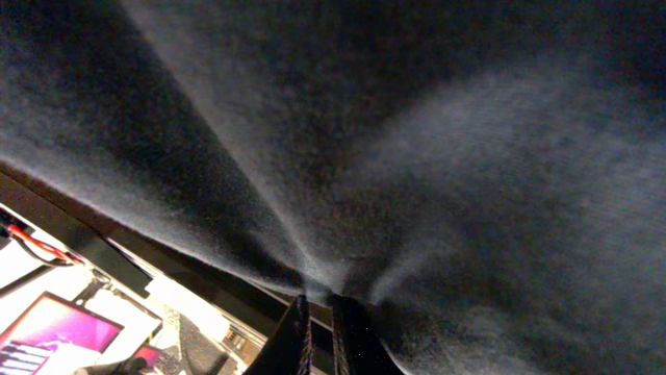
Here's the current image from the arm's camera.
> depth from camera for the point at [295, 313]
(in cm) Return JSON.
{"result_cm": 7.9}
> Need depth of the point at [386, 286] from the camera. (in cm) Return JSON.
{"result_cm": 8.2}
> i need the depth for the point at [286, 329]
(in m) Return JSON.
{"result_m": 0.070}
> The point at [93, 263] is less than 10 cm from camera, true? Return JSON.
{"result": false}
